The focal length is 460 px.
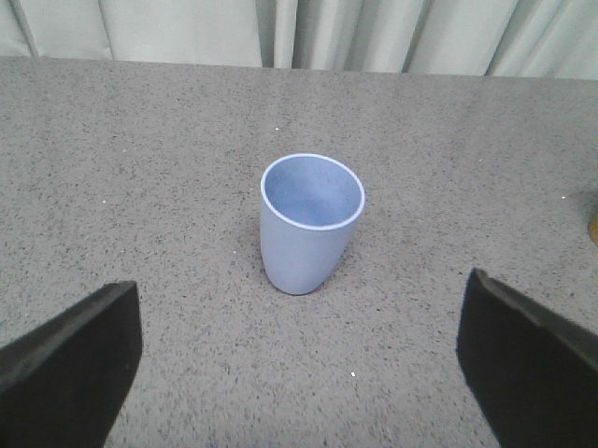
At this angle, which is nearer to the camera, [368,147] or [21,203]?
[21,203]

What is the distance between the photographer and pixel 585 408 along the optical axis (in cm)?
7.1

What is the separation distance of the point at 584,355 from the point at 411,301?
0.349 metres

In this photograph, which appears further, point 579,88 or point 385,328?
point 579,88

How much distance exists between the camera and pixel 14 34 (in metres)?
0.562

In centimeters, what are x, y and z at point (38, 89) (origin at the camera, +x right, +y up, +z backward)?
(-30.7, 13.4, -54.4)

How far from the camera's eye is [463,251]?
0.460 meters

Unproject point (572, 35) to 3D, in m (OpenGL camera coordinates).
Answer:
(0.419, 0.257, -0.709)

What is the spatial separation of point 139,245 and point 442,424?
28.6 centimetres

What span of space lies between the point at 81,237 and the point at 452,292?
338 millimetres

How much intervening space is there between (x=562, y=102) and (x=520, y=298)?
72.3 cm

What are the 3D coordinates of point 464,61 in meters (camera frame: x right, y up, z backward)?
(0.251, 0.217, -0.702)

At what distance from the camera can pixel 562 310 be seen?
42.4cm

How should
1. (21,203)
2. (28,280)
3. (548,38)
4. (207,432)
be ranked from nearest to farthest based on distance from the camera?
(207,432), (28,280), (21,203), (548,38)

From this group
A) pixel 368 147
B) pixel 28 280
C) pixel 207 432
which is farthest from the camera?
pixel 368 147

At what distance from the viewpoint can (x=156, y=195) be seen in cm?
45.6

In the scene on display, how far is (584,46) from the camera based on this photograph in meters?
0.741

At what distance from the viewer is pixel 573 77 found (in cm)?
78.4

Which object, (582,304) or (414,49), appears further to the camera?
(414,49)

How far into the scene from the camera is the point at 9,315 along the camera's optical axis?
1.150 ft

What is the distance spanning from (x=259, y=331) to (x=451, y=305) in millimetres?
175

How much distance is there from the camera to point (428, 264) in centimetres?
44.2
